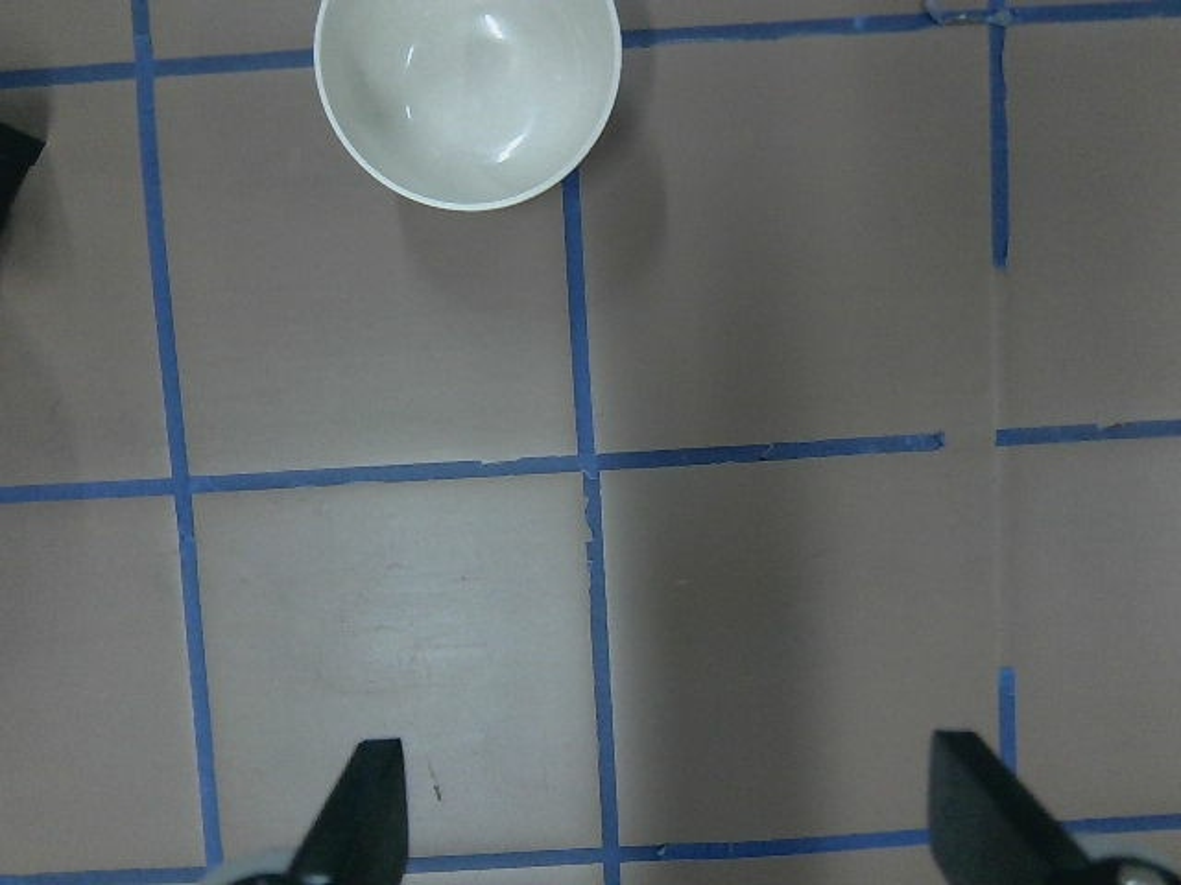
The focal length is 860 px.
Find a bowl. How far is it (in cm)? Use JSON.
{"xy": [469, 102], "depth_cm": 47.6}
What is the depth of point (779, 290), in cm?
49.2
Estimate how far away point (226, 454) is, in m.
0.501
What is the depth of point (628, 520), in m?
0.503
